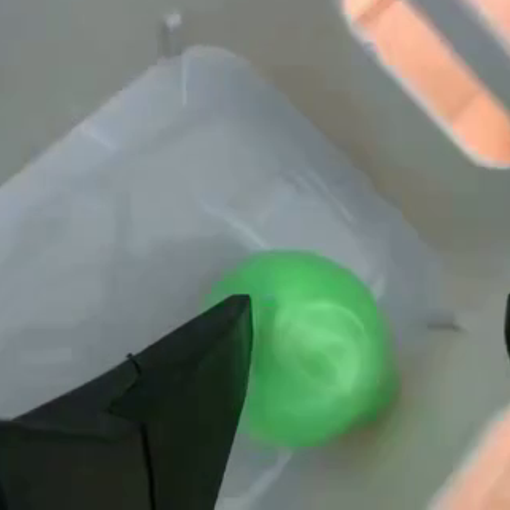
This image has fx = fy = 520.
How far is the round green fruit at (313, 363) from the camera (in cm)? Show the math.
Real size ~ 4.8 cm
Edge pixels: (288, 251), (330, 437)
Size in the image = sqrt((330 - 288)**2 + (437 - 251)**2) = 191 px
Distance from the camera = focal length * real size / size in the image = 520 * 4.8 / 191 = 13.1 cm
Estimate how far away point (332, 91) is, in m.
0.151
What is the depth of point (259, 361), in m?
0.121
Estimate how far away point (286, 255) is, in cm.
13.8
